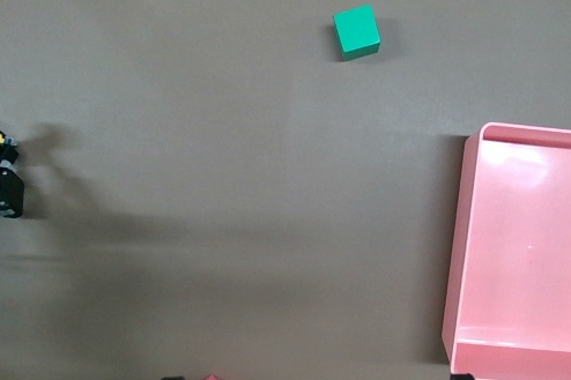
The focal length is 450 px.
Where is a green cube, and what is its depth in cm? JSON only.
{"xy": [357, 29], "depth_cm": 55.6}
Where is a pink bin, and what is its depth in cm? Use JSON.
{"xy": [562, 211], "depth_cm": 63.8}
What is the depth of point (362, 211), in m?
0.637
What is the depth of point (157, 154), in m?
0.625
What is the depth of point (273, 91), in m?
0.615
